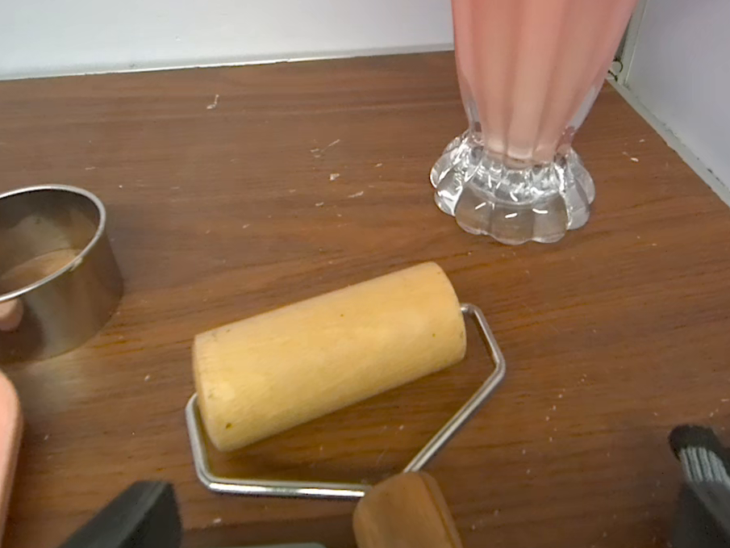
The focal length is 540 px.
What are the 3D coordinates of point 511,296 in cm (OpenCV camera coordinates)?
(7.3, 0.9, 26.7)

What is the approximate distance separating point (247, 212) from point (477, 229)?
13.3 centimetres

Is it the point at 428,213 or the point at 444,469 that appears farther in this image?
the point at 428,213

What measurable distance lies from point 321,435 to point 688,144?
359 millimetres

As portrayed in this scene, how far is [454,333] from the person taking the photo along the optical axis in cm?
20.9

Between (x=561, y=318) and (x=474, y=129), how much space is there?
0.331 feet

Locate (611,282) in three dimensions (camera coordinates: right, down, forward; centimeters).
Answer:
(12.7, 0.3, 27.3)

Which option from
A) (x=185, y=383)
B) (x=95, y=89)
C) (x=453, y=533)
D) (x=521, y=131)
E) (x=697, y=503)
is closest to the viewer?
(x=697, y=503)

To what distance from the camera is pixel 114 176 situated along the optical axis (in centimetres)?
34.8

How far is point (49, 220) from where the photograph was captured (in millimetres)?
290

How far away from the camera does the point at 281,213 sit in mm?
318

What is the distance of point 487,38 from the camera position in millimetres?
222

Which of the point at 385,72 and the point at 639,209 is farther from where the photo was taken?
the point at 385,72

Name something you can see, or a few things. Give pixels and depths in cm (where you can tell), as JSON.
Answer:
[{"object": "roller", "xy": [330, 356], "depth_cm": 19.4}, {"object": "ring cutter", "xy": [15, 273]}, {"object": "vase", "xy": [516, 182], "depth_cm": 28.4}]

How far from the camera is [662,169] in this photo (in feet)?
1.146

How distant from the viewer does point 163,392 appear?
0.235 m

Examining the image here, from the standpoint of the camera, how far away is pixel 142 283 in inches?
11.04

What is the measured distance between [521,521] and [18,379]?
20.9 centimetres
